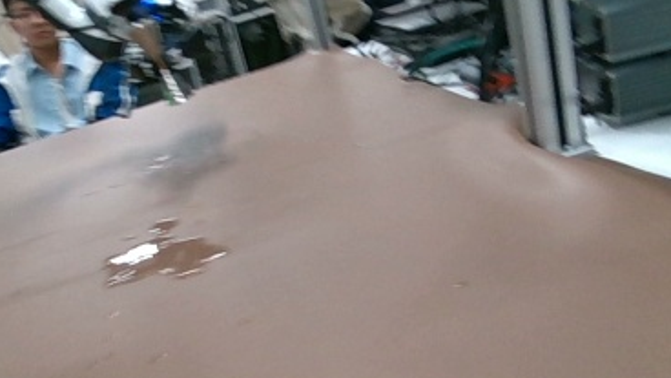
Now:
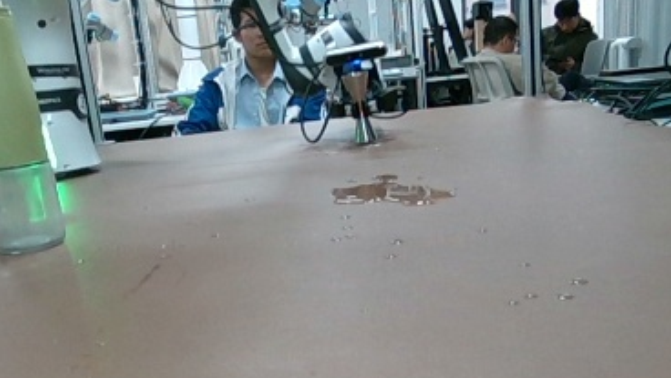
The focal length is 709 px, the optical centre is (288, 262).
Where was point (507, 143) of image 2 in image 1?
[292, 139]
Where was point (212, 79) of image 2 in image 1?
out of view
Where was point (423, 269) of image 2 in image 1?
out of view
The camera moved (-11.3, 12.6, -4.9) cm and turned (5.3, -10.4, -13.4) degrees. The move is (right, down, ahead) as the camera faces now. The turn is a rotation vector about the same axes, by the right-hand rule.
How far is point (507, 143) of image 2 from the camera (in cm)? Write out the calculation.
In image 1: (292, 139)
Lens distortion: small
With the camera's turn undone = (292, 139) rotated by (-5.3, 10.4, 13.4) degrees = (442, 223)
Disparity in y = 223 - 143 = 80 px
Pixels from centre = 223 - 262 = -39 px
Depth = (focal length × move down - pixels from centre × move ahead) / disparity = (709 × 12.6 - (-39) × (-4.9)) / 80 = (8933.4 - 191.1) / 80 = 8742.3 / 80 = 109.3 cm
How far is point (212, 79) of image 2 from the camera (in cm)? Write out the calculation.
In image 1: out of view, so can't triangulate
Estimated depth ≈ 259.9 cm
